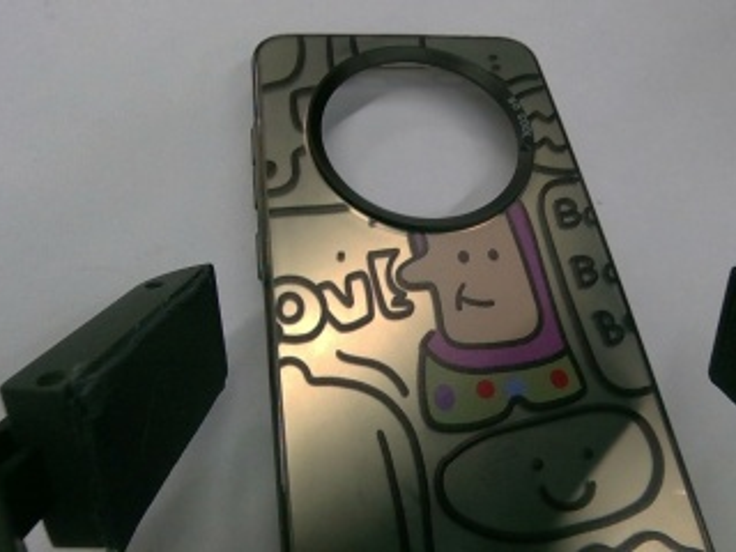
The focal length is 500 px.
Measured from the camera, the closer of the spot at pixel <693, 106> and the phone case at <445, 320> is the phone case at <445, 320>.
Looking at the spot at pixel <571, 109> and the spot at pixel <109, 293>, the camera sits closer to the spot at pixel <109, 293>.
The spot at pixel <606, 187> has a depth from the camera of 5.3 inches.
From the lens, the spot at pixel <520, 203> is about 4.6 inches away.
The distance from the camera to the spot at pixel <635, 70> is 6.1 inches.
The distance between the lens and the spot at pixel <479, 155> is 5.4 inches.
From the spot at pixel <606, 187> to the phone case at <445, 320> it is 2.8 inches.
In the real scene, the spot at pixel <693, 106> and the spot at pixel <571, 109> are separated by 1.7 inches, point to point.
